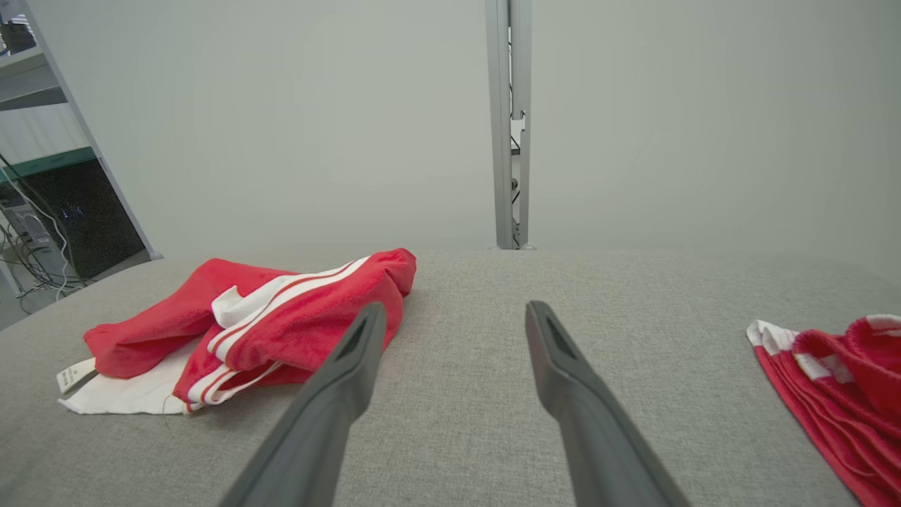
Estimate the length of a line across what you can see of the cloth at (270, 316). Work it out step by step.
True span ≈ 26.9 cm
Endpoints: (95, 363), (413, 279)
Apparent span = √((413 − 95)² + (363 − 279)²) = 329 px
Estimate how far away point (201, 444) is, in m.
0.219
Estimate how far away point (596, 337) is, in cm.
26.8
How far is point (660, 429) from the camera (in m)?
0.197
